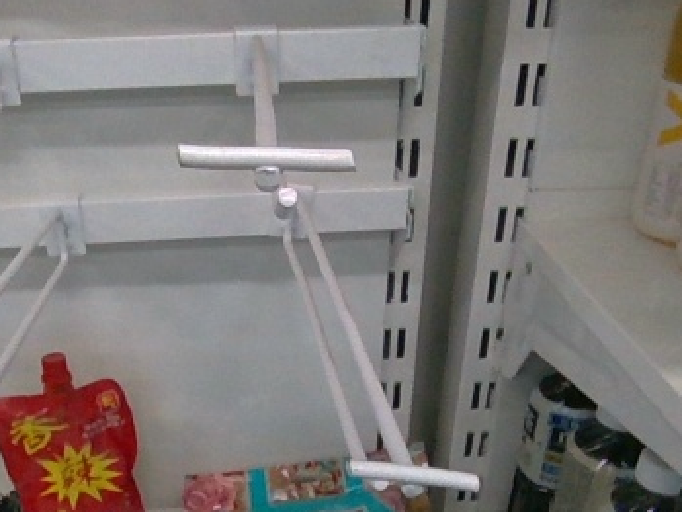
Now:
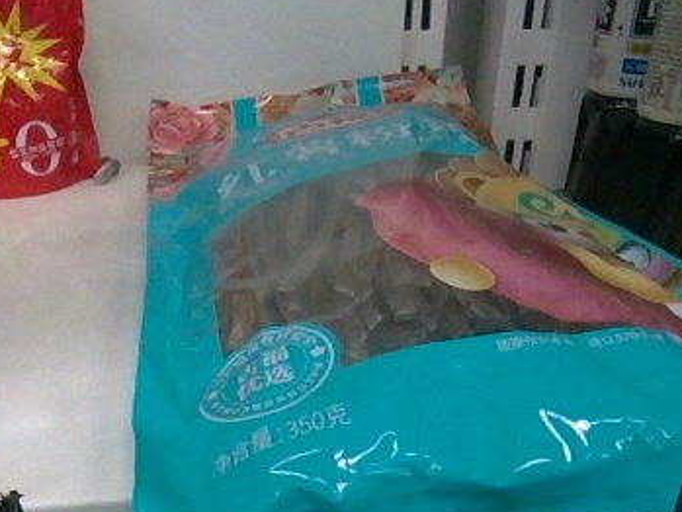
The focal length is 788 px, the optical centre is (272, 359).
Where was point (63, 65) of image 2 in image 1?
[121, 473]
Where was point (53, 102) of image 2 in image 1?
[113, 500]
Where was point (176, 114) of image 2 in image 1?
[204, 481]
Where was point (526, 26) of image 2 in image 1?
[474, 408]
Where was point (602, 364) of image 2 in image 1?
out of view
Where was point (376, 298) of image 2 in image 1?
out of view
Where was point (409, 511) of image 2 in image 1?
out of view
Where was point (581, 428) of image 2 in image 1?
out of view
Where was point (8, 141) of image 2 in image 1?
out of view
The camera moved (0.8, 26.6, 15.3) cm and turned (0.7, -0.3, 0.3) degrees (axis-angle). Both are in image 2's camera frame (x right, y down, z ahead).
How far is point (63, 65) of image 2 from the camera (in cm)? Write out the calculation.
In image 1: (121, 473)
Lens distortion: small
Corrected for the turn = (121, 473) rotated by (-0.7, 0.3, -0.3) degrees = (126, 484)
Disparity in y = 484 - 65 = 419 px
Pixels from centre = 484 - 359 = 125 px
Depth = (focal length * move down - pixels from centre * move ahead) / disparity = (788 * 26.6 - 125 * 15.3) / 419 = (20960.8 - 1912.5) / 419 = 19048.3 / 419 = 45.5 cm
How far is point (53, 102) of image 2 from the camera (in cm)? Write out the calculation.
In image 1: (113, 500)
Lens distortion: small
Corrected for the turn = (113, 500) rotated by (-0.7, 0.3, -0.3) degrees = (118, 511)
Disparity in y = 511 - 102 = 409 px
Pixels from centre = 511 - 359 = 152 px
Depth = (focal length * move down - pixels from centre * move ahead) / disparity = (788 * 26.6 - 152 * 15.3) / 409 = (20960.8 - 2325.6) / 409 = 18635.2 / 409 = 45.6 cm
